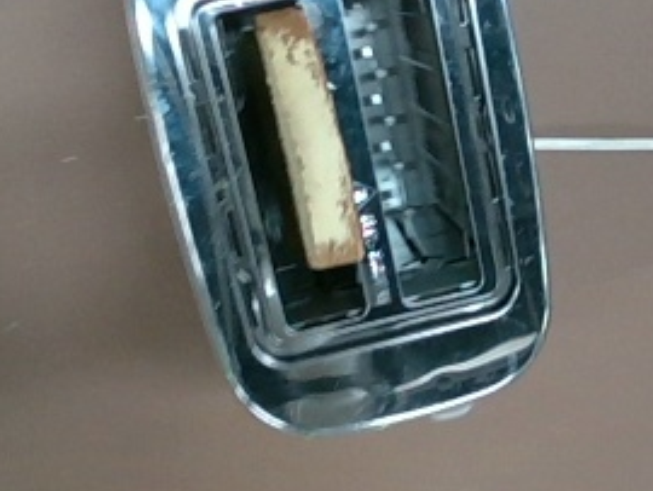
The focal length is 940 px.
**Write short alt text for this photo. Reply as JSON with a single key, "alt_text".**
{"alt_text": "A shiny metal toaster seen from above on a brown surface, with bread in one of its slots."}

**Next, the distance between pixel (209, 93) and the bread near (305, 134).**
4.2 cm.

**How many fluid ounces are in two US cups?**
Two US cups hold 16 US fluid ounces.

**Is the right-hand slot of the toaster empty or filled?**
The right-hand slot is empty.

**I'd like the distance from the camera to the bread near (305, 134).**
37.9 cm.

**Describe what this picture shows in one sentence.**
A shiny two-slot toaster is seen from above on a brown surface, with a slice of bread standing in the left slot.

